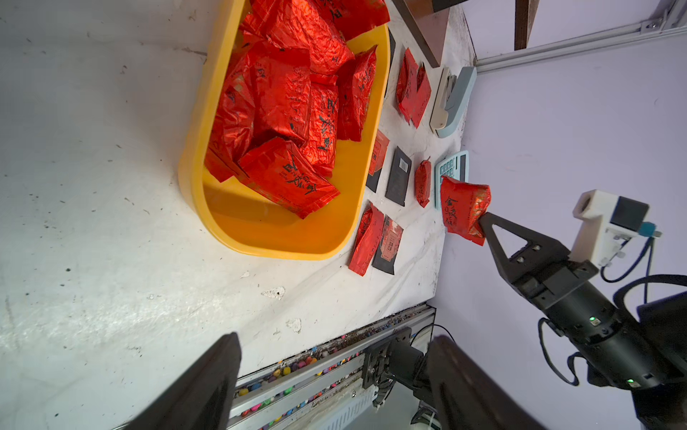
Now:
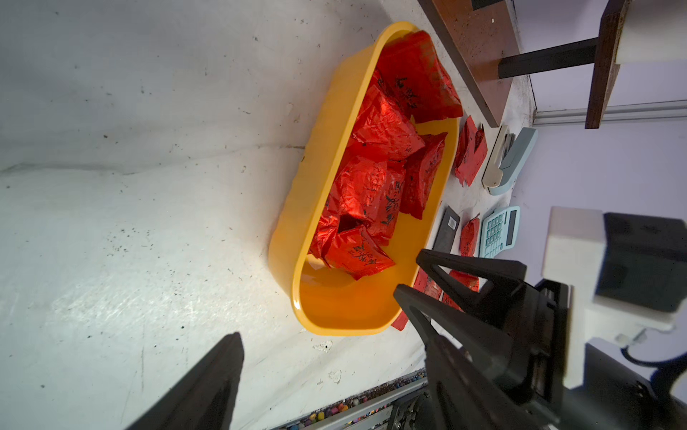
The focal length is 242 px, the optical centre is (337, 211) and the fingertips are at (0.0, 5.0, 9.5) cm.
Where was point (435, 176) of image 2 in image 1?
[370, 94]
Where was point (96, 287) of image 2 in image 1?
out of view
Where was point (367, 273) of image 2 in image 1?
[312, 209]
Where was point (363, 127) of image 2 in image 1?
[275, 24]
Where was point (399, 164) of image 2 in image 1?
[329, 79]
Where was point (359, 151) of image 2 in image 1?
[275, 55]
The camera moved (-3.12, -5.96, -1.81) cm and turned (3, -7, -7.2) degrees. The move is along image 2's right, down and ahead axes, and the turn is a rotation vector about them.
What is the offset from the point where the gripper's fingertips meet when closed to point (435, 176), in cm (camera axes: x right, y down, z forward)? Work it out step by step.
In image 1: (370, 94)
Lens distortion: small, but non-square pixels can throw off triangulation
Depth by eye ≈ 28.0 cm
Right of the camera ≈ 11.4 cm
Down from the camera ≈ -3.9 cm
From the fingertips = (right, down, depth) − fingertips = (11.4, -3.9, 28.0) − (0.0, 5.0, 9.5) = (11.4, -8.9, 18.5) cm
Is that point where the fingertips would close? no
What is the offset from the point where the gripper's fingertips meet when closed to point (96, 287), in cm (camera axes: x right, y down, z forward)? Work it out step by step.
In image 1: out of view, so can't triangulate
Depth by eye ≈ 14.5 cm
Right of the camera ≈ -14.5 cm
Down from the camera ≈ 4.3 cm
From the fingertips = (right, down, depth) − fingertips = (-14.5, 4.3, 14.5) − (0.0, 5.0, 9.5) = (-14.5, -0.7, 5.0) cm
Is that point where the fingertips would close? no
